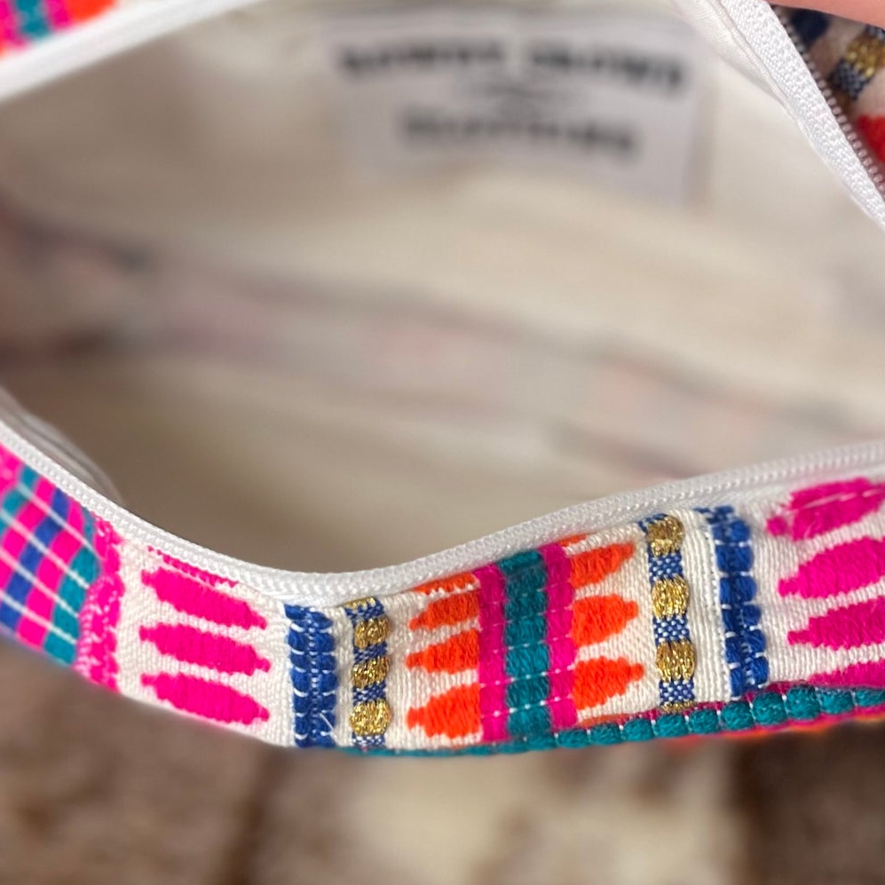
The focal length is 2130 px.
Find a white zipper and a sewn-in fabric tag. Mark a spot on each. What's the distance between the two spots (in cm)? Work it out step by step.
White zipper: at (545, 528), depth ≈ 29.1 cm
Sewn-in fabric tag: at (522, 90), depth ≈ 36.6 cm
Gap across the image ≈ 7.1 cm
Depth gap = 36.6 - 29.1 = 7.5 cm
Total distance = √(gap across the image² + depth gap²) = √(7.1² + 7.5²) = 10.3 cm
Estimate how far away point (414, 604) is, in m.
0.291
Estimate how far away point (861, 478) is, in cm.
29.5
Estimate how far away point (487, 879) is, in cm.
33.8
